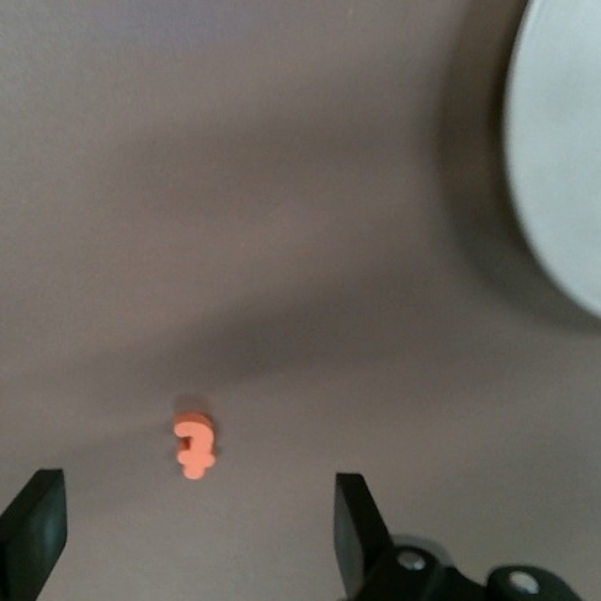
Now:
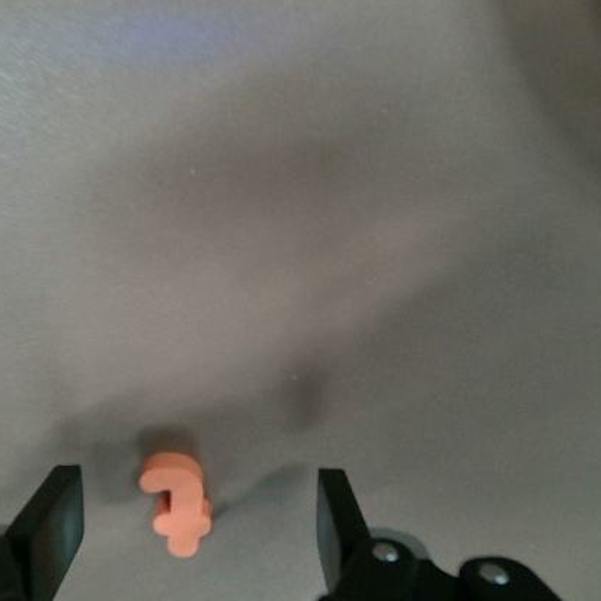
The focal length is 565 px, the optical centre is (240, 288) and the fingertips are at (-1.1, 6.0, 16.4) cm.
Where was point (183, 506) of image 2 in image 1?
[199, 445]
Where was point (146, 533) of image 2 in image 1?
[168, 461]
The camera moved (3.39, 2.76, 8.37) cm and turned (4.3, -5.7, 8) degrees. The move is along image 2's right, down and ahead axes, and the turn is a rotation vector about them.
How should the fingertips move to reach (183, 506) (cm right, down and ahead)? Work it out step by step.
Same point in image 1: (199, 445)
Lens distortion: small
With the camera's turn undone = (199, 445) rotated by (-4.3, 5.7, -8) degrees = (281, 492)
Disparity in x = 281 − 183 = 98 px
Pixels from centre = 281 − 240 = 41 px
Depth = (focal length × move right − pixels from centre × move ahead) ÷ disparity = (565 × 3.39 − 41 × 8.37) ÷ 98 = (1915.35 − 343.17) ÷ 98 = 1572.18 ÷ 98 = 16.0 cm
Right of the camera = (x − centre x) × depth ÷ focal length = (183 − 240) × 16.0 ÷ 565 = -1.6 cm
Down from the camera = (y − centre y) × depth ÷ focal length = (506 − 288) × 16.0 ÷ 565 = 6.2 cm
From the fingertips = (right, down, depth) − fingertips = (-1.6, 6.2, 16.0) − (-1.1, 6.0, 16.4) = (-0.5, 0.2, -0.4) cm
Between the fingers? yes
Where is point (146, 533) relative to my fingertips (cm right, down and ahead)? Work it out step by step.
Same point in image 1: (168, 461)
Lens distortion: small
With the camera's turn undone = (168, 461) rotated by (-4.3, 5.7, -8) degrees = (251, 512)
Disparity in x = 251 − 146 = 105 px
Pixels from centre = 251 − 240 = 11 px
Depth = (focal length × move right − pixels from centre × move ahead) ÷ disparity = (565 × 3.39 − 11 × 8.37) ÷ 105 = (1915.35 − 92.07) ÷ 105 = 1823.28 ÷ 105 = 17.4 cm
Right of the camera = (x − centre x) × depth ÷ focal length = (146 − 240) × 17.4 ÷ 565 = -2.9 cm
Down from the camera = (y − centre y) × depth ÷ focal length = (533 − 288) × 17.4 ÷ 565 = 7.5 cm
From the fingertips = (right, down, depth) − fingertips = (-2.9, 7.5, 17.4) − (-1.1, 6.0, 16.4) = (-1.8, 1.5, 1.0) cm
Between the fingers? maybe
